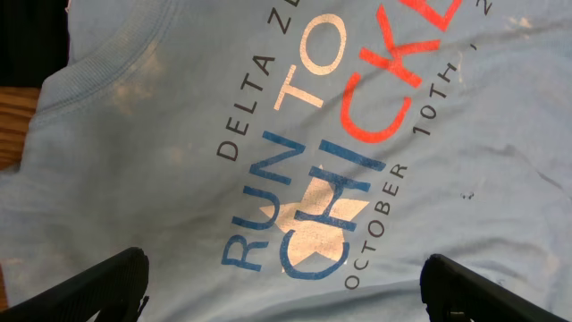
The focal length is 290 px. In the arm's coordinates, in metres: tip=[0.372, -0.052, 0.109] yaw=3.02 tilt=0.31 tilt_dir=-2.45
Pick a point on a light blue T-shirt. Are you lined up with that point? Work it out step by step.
Light blue T-shirt: pixel (295, 142)
Going straight down, the gripper lands at: (248, 171)
Offset right in the picture ~ 0.034 m
Offset up in the picture ~ 0.021 m
Picture right, in the arm's axes = (cos(yaw), sin(yaw)) = (cos(3.02), sin(3.02)) = (-0.993, 0.121)
Picture up, in the arm's axes = (-sin(yaw), cos(yaw)) = (-0.121, -0.993)
Move = offset right * picture right + offset up * picture up = 0.034 * (-0.993, 0.121) + 0.021 * (-0.121, -0.993) = (-0.036, -0.017) m
New position = tip + move = (0.372, -0.052) + (-0.036, -0.017) = (0.336, -0.069) m
Distance to move = sqrt((-0.036)**2 + (-0.017)**2) = 0.040 m
Lined up (within 0.02 m)? 0.040 >= 0.02, so no
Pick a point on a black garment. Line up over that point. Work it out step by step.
Black garment: pixel (32, 18)
Going straight down, the gripper lands at: (248, 171)
Offset right in the picture ~ -0.112 m
Offset up in the picture ~ 0.091 m
Picture right, in the arm's axes = (cos(yaw), sin(yaw)) = (cos(3.02), sin(3.02)) = (-0.993, 0.121)
Picture up, in the arm's axes = (-sin(yaw), cos(yaw)) = (-0.121, -0.993)
Move = offset right * picture right + offset up * picture up = -0.112 * (-0.993, 0.121) + 0.091 * (-0.121, -0.993) = (0.100, -0.104) m
New position = tip + move = (0.372, -0.052) + (0.100, -0.104) = (0.472, -0.156) m
Distance to move = sqrt(0.100**2 + (-0.104)**2) = 0.144 m
Lined up before the move (within 0.02 m)? 0.144 >= 0.02, so no
